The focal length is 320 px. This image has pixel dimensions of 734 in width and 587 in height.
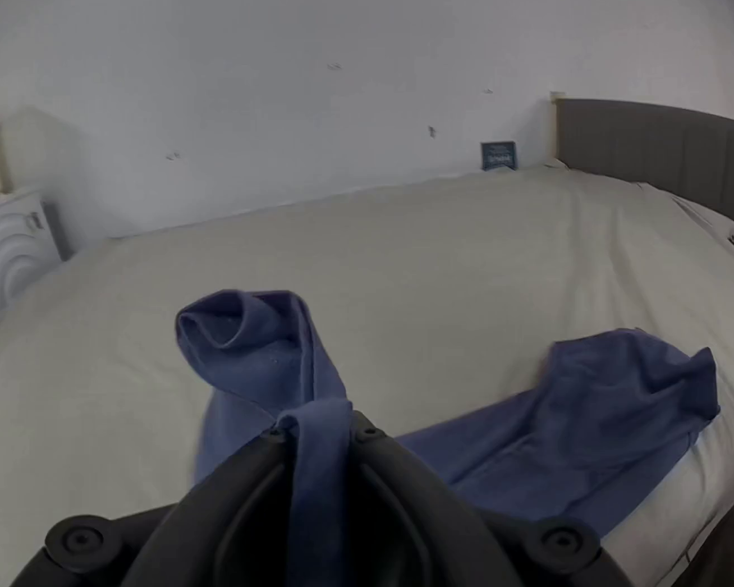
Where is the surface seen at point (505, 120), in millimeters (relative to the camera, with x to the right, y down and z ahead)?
(607, -709, 1138)

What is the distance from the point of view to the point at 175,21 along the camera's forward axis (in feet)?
2.272

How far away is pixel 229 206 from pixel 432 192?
0.729 meters

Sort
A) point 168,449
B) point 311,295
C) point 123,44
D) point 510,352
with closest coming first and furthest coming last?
point 168,449 → point 510,352 → point 311,295 → point 123,44

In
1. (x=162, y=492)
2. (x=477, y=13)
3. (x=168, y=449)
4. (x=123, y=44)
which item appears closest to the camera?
(x=162, y=492)

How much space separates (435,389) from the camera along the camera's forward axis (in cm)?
25.3

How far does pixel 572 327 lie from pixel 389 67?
1082mm

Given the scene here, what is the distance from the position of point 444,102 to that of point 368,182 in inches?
17.27

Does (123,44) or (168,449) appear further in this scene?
(123,44)

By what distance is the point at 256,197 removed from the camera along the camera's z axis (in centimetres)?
108.1

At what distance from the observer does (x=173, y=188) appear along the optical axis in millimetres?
986

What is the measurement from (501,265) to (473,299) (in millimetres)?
107

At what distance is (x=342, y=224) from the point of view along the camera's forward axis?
657 millimetres

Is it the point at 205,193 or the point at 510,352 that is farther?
the point at 205,193

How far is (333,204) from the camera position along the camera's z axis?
83.1cm

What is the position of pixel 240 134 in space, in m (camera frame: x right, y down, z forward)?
(-0.433, -0.559, 0.962)

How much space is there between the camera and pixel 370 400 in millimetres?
247

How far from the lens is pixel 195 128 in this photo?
0.907m

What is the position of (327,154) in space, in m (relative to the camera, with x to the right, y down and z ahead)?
(-0.133, -0.500, 1.066)

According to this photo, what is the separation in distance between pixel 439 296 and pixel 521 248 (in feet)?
0.664

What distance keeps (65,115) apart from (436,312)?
1469 millimetres

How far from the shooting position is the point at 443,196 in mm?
789

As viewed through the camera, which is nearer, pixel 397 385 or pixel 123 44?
pixel 397 385
